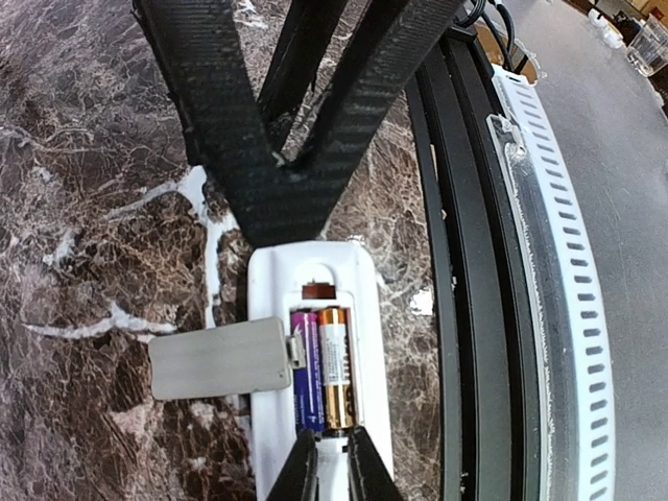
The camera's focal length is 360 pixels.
If we keep only the pixel columns to the right of the slotted white strip at <520, 101>'s center, is the gold battery at <332, 326>'s center kept?

no

Asked which side of the gold battery at <332, 326> the slotted white strip at <520, 101> is on, which answer would be a lie, left or right?

left

Would the camera flash's light be stronger by the time it reached the gold battery at <332, 326> than at the slotted white strip at <520, 101>?

yes

If the gold battery at <332, 326> were picked up and set down right beside the slotted white strip at <520, 101>, would it have moved mostly away from the camera or toward the camera?

away from the camera

